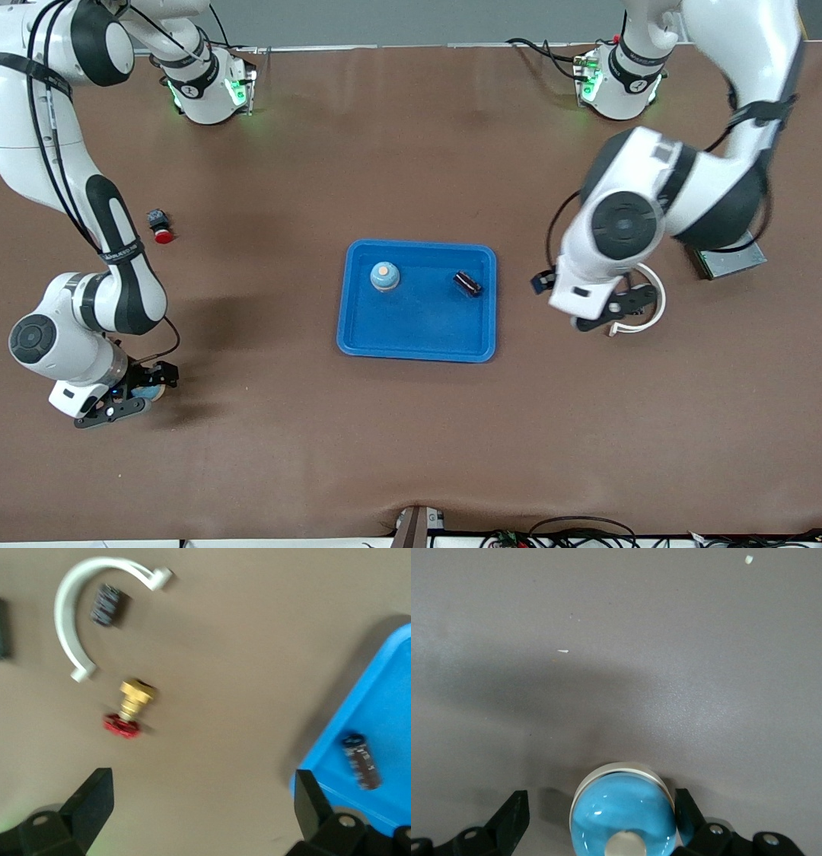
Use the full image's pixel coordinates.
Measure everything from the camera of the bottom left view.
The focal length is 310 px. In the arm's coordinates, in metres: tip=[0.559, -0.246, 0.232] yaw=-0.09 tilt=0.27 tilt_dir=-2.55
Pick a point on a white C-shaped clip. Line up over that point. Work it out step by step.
White C-shaped clip: at (65, 616)
Where the gripper would land: (253, 672)
Error right in the image ≈ -0.248 m
Error up in the image ≈ 0.070 m
Image right, in the arm's axes = (cos(yaw), sin(yaw)) = (cos(-0.09), sin(-0.09)) = (0.996, -0.090)
Image up, in the arm's axes = (-sin(yaw), cos(yaw)) = (0.090, 0.996)
Move = error right · image right + error up · image up = -0.248 · (0.996, -0.090) + 0.070 · (0.090, 0.996) = (-0.241, 0.092) m
Goal = tip + move = (0.559, -0.246) + (-0.241, 0.092) = (0.318, -0.154) m
Distance to move = √((-0.241)² + 0.092²) = 0.258 m
Lined up before moving (within 0.02 m)? 0.258 ≥ 0.02, so no
